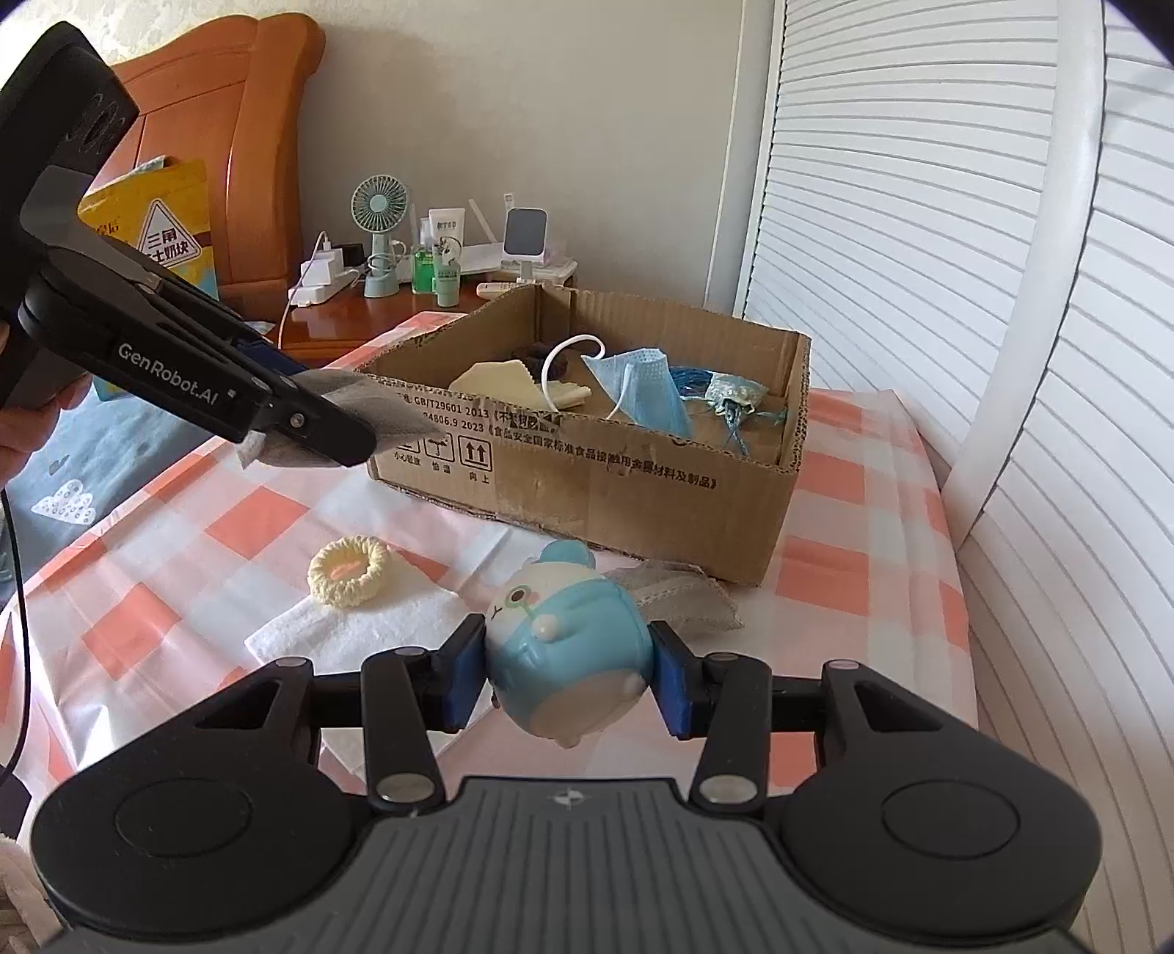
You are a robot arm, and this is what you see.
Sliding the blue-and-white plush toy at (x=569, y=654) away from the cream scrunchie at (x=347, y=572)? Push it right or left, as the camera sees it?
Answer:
right
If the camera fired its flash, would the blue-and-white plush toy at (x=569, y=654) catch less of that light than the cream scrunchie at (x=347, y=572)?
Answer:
no
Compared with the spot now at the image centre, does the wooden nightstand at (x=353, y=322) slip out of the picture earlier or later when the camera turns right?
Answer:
earlier
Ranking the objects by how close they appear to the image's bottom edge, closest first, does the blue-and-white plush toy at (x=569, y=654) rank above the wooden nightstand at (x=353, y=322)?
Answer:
yes
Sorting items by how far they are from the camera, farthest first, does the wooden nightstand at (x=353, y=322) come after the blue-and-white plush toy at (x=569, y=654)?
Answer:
no
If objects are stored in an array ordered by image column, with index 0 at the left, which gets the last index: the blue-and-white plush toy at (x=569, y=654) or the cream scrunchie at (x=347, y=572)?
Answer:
the blue-and-white plush toy
